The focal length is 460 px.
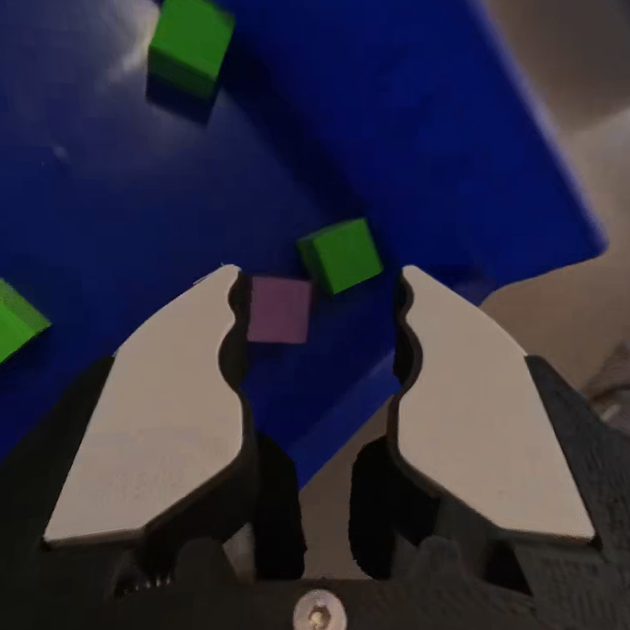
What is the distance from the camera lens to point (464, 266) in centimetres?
19.3

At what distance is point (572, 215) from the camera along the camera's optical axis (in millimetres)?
140

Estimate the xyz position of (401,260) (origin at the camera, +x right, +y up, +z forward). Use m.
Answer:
(0.044, 0.028, 0.226)

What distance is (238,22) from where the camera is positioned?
0.185 meters

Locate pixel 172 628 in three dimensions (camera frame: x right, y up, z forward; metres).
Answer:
(-0.015, -0.033, 0.050)

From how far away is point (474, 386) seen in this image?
0.085 meters

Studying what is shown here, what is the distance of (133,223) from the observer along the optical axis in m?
0.188

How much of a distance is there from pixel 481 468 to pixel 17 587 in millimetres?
64

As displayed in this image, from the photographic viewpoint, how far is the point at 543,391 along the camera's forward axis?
0.272ft

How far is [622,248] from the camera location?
0.282 m

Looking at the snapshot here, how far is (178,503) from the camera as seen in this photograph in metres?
0.066

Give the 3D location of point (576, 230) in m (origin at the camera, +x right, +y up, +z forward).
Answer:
(0.084, 0.027, 0.143)

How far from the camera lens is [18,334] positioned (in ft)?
0.512
